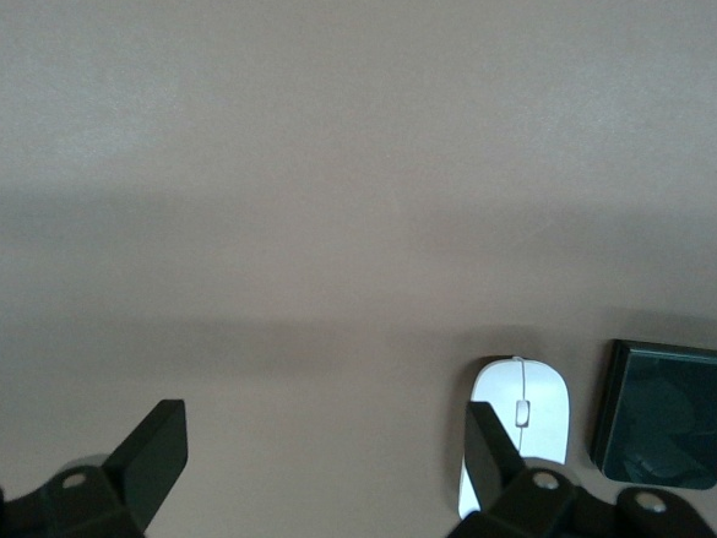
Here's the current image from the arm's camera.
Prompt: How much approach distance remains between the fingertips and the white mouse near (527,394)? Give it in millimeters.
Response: Approximately 96 mm.

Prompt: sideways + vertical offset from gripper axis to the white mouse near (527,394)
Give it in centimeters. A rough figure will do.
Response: It's 11 cm right and 3 cm down in the gripper's frame.

